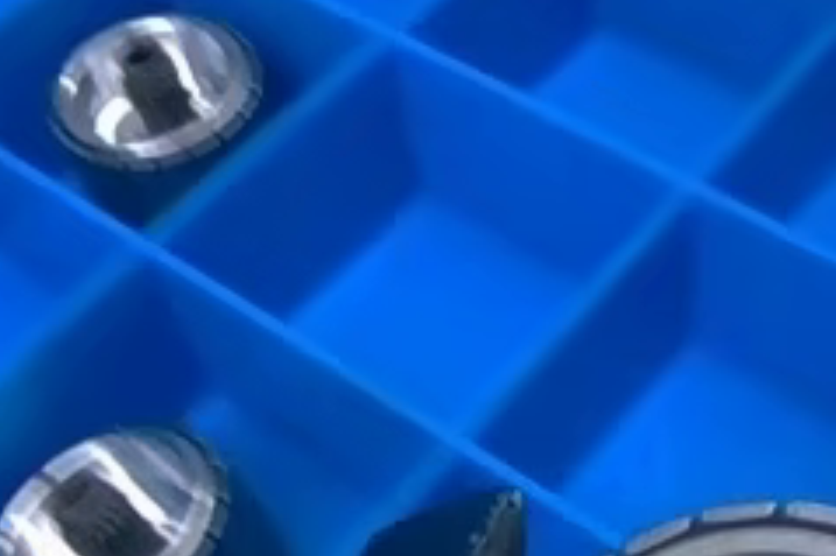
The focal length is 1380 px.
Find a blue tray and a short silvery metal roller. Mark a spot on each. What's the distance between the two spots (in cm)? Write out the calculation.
Blue tray: pixel (732, 145), depth ~ 19.7 cm
Short silvery metal roller: pixel (155, 96), depth ~ 22.0 cm
Difference across the image ~ 9.2 cm
Depth difference = 22.0 - 19.7 = 2.3 cm
Straight-line distance = sqrt(difference across the image**2 + depth difference**2) = sqrt(9.2**2 + 2.3**2) = 9.5 cm
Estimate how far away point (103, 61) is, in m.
0.223
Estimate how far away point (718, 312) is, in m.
0.204
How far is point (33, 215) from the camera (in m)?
0.206
